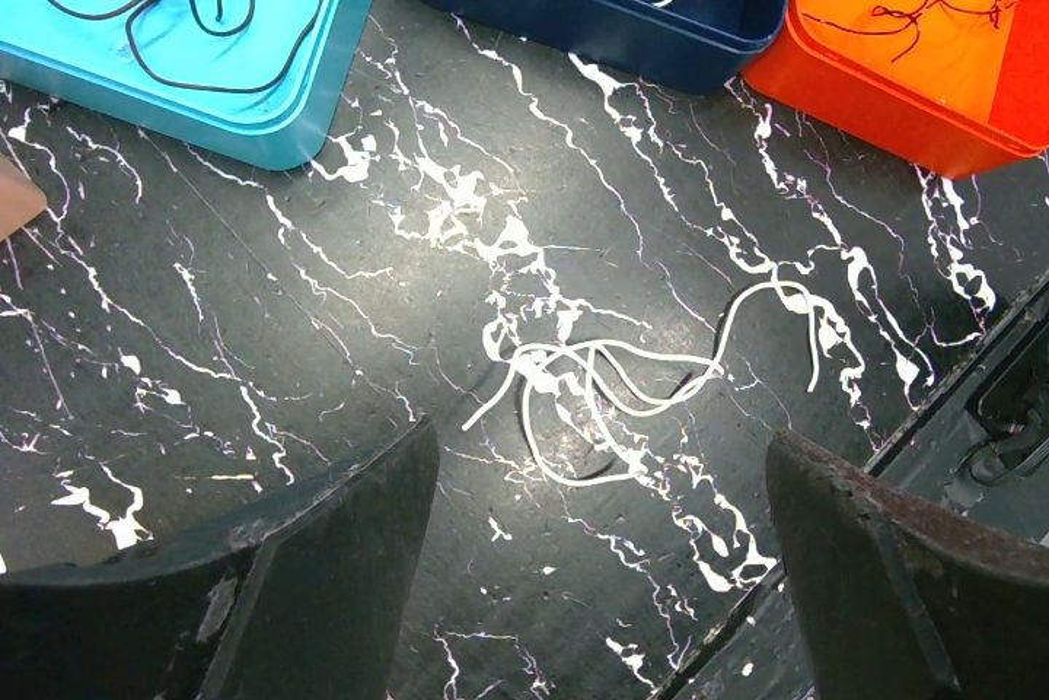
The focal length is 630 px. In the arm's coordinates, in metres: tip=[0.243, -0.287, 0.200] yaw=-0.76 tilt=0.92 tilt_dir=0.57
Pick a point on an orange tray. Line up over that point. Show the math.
Orange tray: pixel (812, 72)
Where the gripper would land: (499, 396)
Gap right in the image ~ 0.160 m
Gap up in the image ~ 0.169 m
Image right, in the arm's axes = (cos(yaw), sin(yaw)) = (cos(-0.76), sin(-0.76)) = (0.725, -0.689)
Image up, in the arm's axes = (-sin(yaw), cos(yaw)) = (0.689, 0.725)
Move = gap right * image right + gap up * image up = 0.160 * (0.725, -0.689) + 0.169 * (0.689, 0.725) = (0.232, 0.012) m
New position = tip + move = (0.243, -0.287) + (0.232, 0.012) = (0.475, -0.275) m
Distance to move = sqrt(0.232**2 + 0.012**2) = 0.232 m
Lined up already (within 0.02 m)? 0.232 >= 0.02, so no
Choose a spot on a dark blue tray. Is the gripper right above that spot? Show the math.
Dark blue tray: pixel (688, 43)
Where the gripper would land: (499, 396)
Gap right in the image ~ 0.086 m
Gap up in the image ~ 0.170 m
Image right, in the arm's axes = (cos(yaw), sin(yaw)) = (cos(-0.76), sin(-0.76)) = (0.725, -0.689)
Image up, in the arm's axes = (-sin(yaw), cos(yaw)) = (0.689, 0.725)
Move = gap right * image right + gap up * image up = 0.086 * (0.725, -0.689) + 0.170 * (0.689, 0.725) = (0.179, 0.064) m
New position = tip + move = (0.243, -0.287) + (0.179, 0.064) = (0.422, -0.223) m
Distance to move = sqrt(0.179**2 + 0.064**2) = 0.190 m
Lined up (within 0.02 m)? 0.190 >= 0.02, so no
